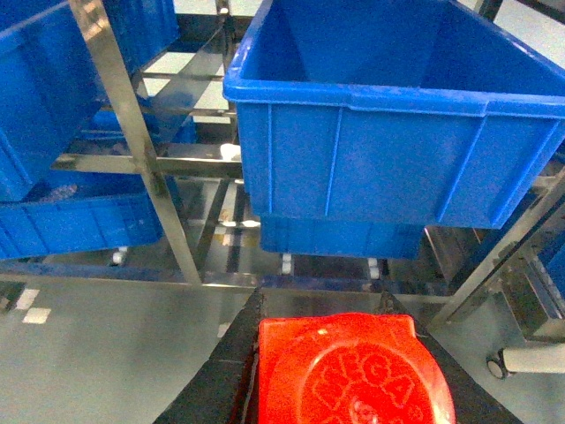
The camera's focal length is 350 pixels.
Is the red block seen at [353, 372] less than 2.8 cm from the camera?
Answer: Nope
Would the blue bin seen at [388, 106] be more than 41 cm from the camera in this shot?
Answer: Nope
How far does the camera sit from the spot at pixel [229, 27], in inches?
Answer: 42.6 in from the camera.
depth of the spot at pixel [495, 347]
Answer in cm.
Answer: Maybe 105.1 cm.
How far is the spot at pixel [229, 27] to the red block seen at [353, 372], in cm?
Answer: Approximately 120.8 cm.
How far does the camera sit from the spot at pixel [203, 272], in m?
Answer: About 0.893 m from the camera.
